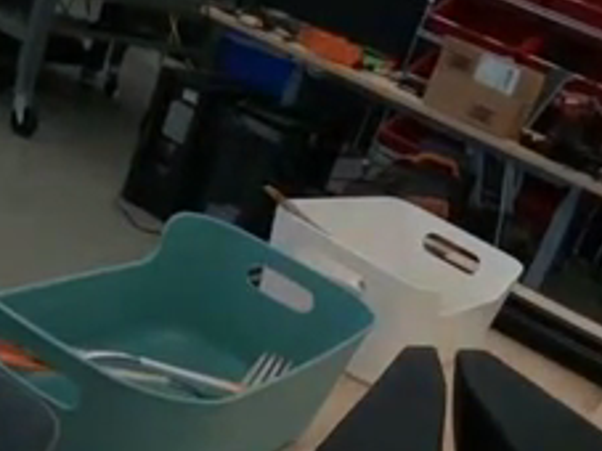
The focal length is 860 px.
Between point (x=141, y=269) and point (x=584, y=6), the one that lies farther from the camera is point (x=584, y=6).
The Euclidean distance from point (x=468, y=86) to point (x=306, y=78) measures 0.80 metres.
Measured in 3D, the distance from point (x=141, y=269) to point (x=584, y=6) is 3.81 metres.
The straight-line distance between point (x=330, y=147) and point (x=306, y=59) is 0.36 metres.
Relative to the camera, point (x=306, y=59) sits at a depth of 3.17 metres.
